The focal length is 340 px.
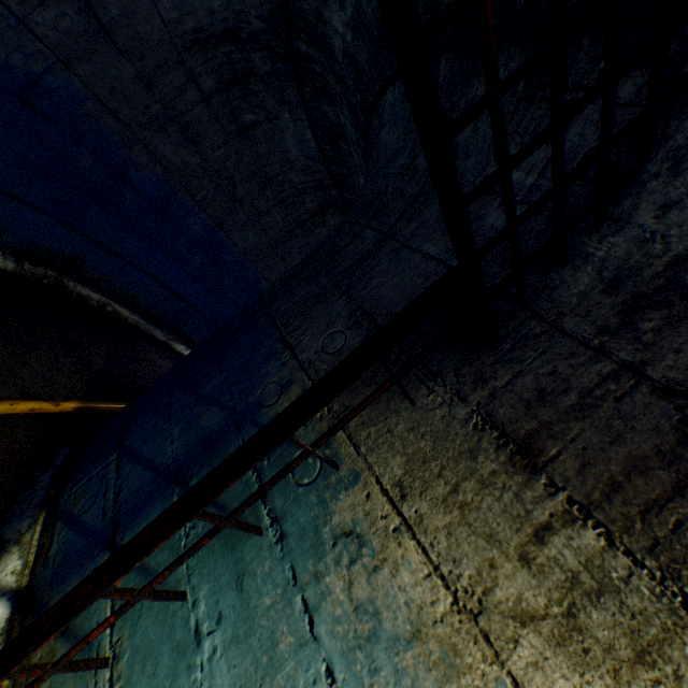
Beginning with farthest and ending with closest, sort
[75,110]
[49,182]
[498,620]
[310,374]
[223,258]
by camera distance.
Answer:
[223,258] → [49,182] → [75,110] → [310,374] → [498,620]

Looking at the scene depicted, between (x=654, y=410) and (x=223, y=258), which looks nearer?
(x=654, y=410)

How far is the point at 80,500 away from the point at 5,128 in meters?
2.35

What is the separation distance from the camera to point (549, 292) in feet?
3.34

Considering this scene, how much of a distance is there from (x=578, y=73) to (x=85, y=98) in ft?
9.67

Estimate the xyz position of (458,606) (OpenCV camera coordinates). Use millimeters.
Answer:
(246, 565, 739)

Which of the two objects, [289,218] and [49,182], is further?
[289,218]

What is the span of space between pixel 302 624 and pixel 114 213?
146 inches

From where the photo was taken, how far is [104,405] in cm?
269

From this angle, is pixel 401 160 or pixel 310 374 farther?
pixel 401 160

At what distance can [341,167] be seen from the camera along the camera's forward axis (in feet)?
12.3

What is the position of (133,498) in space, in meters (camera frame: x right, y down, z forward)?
(-0.85, 0.63, 1.40)

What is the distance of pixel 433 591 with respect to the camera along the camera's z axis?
77 centimetres

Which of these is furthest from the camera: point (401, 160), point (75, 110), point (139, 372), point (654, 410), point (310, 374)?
point (139, 372)

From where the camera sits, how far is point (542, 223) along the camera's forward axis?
1120mm

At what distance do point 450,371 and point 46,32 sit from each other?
109 inches

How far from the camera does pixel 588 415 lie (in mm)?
822

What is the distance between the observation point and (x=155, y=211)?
350cm

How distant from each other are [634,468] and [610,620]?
29 cm

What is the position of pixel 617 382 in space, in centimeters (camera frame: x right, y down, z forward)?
(66, 9, 83)

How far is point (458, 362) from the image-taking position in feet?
3.49

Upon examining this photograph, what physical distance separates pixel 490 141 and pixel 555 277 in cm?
67

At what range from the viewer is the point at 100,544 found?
4.38 feet
